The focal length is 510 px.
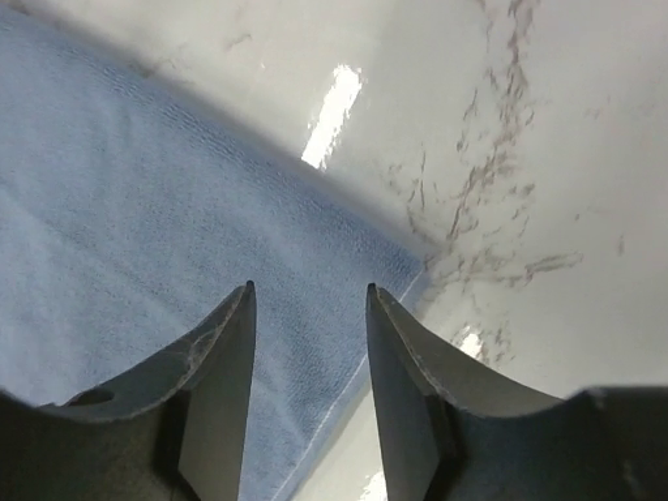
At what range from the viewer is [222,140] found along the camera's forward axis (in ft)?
0.70

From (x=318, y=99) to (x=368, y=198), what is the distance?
44mm

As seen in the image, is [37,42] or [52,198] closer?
[37,42]

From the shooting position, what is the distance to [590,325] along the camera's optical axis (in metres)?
0.19

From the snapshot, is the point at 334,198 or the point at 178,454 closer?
the point at 178,454

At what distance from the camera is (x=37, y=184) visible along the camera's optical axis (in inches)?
10.29

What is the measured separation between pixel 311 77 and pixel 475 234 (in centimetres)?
8.7

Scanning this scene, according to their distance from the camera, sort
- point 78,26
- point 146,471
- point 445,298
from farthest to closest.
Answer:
1. point 78,26
2. point 445,298
3. point 146,471

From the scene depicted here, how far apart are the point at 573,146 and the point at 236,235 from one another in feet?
0.45

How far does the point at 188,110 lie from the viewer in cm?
21.4

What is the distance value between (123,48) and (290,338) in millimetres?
152

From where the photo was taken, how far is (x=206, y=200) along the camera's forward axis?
0.23 meters

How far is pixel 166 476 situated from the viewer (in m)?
0.06

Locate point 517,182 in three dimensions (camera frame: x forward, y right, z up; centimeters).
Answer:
(18.2, 6.5, 2.4)

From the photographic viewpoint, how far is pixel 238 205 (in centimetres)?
22.1

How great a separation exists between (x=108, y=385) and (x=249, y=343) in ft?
0.18

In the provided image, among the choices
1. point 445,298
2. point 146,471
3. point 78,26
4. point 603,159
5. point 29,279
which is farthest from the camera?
point 29,279

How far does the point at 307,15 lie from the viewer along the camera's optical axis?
192 millimetres

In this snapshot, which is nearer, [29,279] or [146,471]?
[146,471]

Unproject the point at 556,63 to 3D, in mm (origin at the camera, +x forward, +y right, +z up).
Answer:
(168, 73, 62)

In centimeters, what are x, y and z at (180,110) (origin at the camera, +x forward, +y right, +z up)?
(21.3, -6.6, 6.0)

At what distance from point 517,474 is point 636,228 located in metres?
0.15

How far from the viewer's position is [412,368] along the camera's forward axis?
0.09 meters
